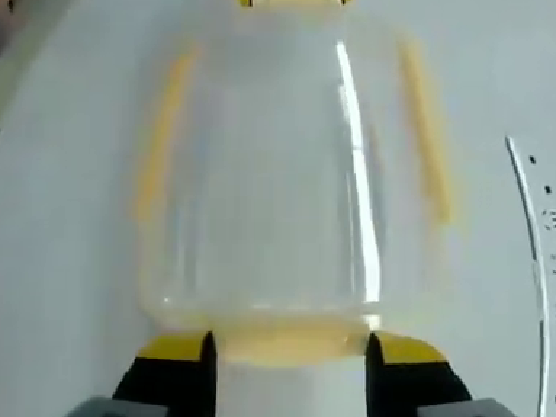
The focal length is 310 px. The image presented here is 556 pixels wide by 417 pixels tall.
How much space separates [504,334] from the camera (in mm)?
171

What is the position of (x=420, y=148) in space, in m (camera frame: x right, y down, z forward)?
(0.114, -0.048, 0.225)

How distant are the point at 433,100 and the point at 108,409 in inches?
11.88

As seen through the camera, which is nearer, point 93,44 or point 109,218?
point 109,218

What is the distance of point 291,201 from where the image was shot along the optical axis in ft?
0.695

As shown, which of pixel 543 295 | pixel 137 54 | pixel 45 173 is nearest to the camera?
pixel 543 295

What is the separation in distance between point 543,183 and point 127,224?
36.8cm

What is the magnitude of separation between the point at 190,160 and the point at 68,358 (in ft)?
0.606

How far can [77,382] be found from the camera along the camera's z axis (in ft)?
0.546

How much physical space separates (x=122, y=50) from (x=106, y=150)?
5.34 inches

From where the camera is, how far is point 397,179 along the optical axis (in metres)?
0.216

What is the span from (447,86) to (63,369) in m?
0.420

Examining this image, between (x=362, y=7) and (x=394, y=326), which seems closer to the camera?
(x=394, y=326)

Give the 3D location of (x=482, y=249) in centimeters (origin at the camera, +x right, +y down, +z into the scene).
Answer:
(15.6, 3.2, 19.5)

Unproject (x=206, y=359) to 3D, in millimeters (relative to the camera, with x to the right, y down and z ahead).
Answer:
(-23, 48, 88)

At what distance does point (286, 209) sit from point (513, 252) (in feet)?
0.614

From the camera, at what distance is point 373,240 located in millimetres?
201

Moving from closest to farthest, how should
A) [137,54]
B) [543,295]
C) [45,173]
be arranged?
1. [543,295]
2. [45,173]
3. [137,54]

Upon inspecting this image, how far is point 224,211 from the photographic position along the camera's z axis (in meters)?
0.210

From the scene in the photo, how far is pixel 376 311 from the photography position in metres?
0.185

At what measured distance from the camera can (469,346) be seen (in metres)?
0.172

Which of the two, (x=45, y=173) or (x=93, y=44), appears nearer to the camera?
(x=45, y=173)

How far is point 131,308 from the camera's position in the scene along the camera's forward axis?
0.188 meters
